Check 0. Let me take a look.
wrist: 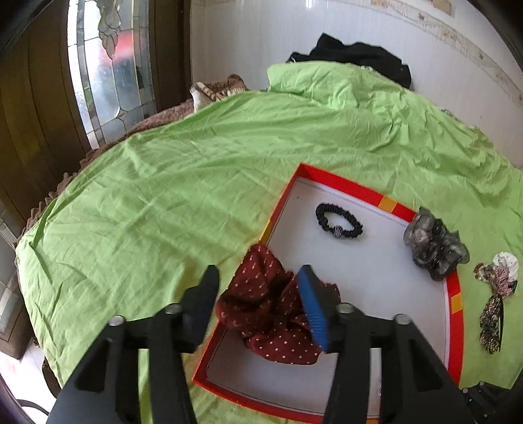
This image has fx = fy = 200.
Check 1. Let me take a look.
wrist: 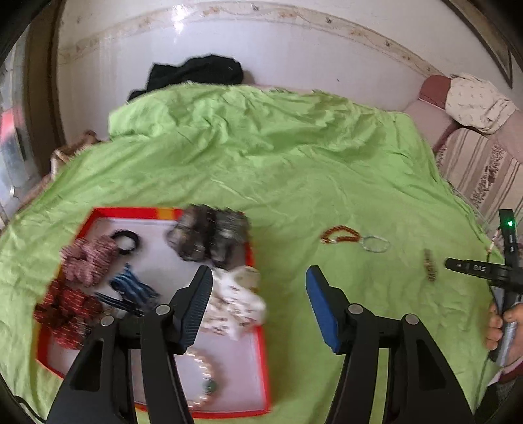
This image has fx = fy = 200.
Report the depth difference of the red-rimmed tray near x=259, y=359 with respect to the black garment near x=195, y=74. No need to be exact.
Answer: -0.35 meters.
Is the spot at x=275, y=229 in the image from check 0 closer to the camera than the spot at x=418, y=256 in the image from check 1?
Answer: Yes.
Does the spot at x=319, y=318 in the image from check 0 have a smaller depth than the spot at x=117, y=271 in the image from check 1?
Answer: Yes.
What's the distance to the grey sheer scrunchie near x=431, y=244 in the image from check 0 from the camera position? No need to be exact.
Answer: 0.18 meters.
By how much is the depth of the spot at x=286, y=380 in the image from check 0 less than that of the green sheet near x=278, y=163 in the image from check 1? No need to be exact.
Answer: 0.34 meters.
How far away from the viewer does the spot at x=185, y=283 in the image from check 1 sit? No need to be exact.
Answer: 0.22 meters.
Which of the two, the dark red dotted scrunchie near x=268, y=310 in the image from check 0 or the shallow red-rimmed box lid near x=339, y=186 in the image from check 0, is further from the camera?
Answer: The shallow red-rimmed box lid.
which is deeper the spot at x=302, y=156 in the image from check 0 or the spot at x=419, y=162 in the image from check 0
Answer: The spot at x=419, y=162 in the image from check 0.
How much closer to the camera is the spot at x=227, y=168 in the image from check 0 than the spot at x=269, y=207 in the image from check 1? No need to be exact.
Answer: 0.09 meters.
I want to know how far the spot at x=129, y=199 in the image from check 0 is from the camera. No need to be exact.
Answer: 0.21 meters.
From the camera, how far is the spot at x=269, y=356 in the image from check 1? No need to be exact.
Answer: 0.17 meters.
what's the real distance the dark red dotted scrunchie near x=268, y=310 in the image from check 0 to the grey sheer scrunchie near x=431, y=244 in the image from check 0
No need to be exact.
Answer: 0.21 meters.
